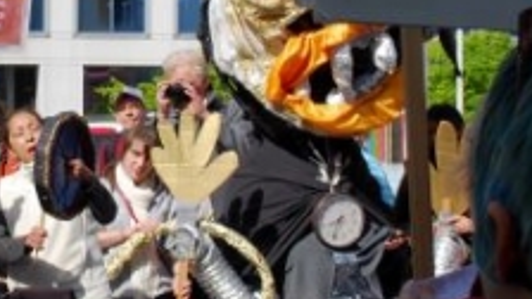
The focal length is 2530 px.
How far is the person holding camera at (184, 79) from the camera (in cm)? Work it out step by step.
Edge pixels: (195, 48), (195, 118)
Physical size ~ 32.8 cm
Size in the image = 118 - 48 = 70 px
Distance from the camera = focal length * physical size / size in the image = 2530 * 32.8 / 70 = 1185.5 cm
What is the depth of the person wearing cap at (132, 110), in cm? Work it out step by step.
Edge pixels: (129, 87), (129, 133)
Physical size ~ 24.8 cm
Size in the image = 133 - 87 = 46 px
Distance from the camera = focal length * physical size / size in the image = 2530 * 24.8 / 46 = 1364.0 cm
